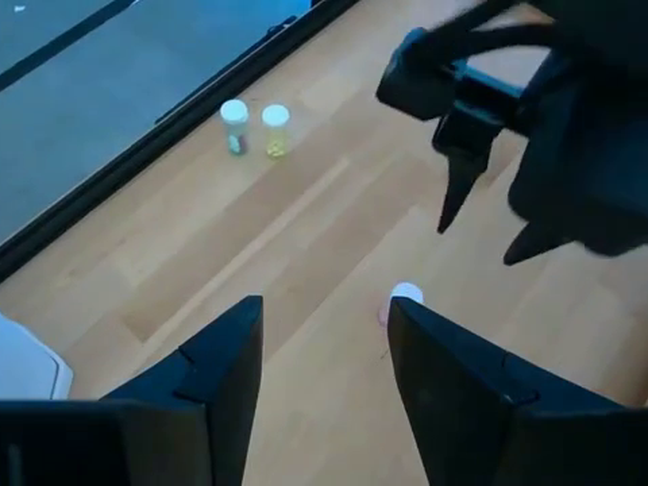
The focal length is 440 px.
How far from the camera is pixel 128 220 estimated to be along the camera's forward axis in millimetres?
434

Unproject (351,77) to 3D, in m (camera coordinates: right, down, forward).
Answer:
(0.033, -0.203, 0.541)

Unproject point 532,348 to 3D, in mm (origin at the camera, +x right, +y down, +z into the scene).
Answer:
(195, 100, 426)

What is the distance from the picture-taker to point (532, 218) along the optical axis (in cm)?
18.1

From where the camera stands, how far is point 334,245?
1.472 ft

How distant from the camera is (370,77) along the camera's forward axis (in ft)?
1.78

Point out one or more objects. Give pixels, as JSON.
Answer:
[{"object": "white-capped bottle", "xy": [405, 292]}]

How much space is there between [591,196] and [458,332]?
10.1 cm

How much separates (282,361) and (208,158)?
0.23 meters

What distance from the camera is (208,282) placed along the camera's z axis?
1.372 ft

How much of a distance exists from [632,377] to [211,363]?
1.563 ft

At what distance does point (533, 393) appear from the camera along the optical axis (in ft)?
0.21

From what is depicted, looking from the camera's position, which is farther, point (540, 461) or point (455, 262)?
point (455, 262)

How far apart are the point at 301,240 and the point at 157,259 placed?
0.478ft

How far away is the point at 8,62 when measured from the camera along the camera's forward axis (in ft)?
5.02

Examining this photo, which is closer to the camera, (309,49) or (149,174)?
(149,174)

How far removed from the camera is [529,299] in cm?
44.6

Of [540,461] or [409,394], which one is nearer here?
[540,461]
